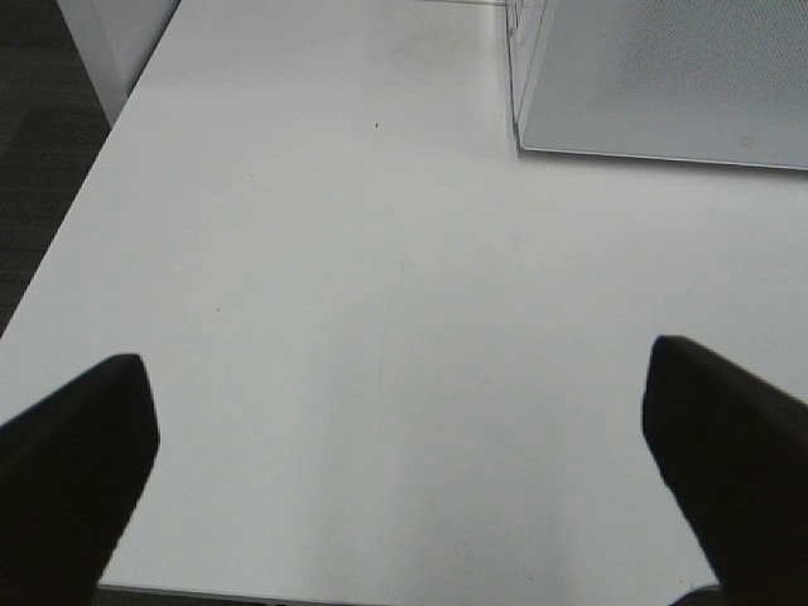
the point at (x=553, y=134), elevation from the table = 3.9 centimeters
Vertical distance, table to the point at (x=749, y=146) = 3.8 centimeters
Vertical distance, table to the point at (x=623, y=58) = 11.4 centimeters
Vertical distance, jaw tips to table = 26.5 centimeters
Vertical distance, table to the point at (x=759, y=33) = 14.1 centimeters
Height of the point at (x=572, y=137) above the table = 3.5 centimeters
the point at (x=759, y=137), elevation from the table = 4.9 centimeters
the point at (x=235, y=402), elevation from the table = 0.0 centimeters
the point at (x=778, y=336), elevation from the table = 0.0 centimeters
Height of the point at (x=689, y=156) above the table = 2.2 centimeters
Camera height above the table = 38.0 centimeters
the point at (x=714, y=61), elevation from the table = 11.6 centimeters
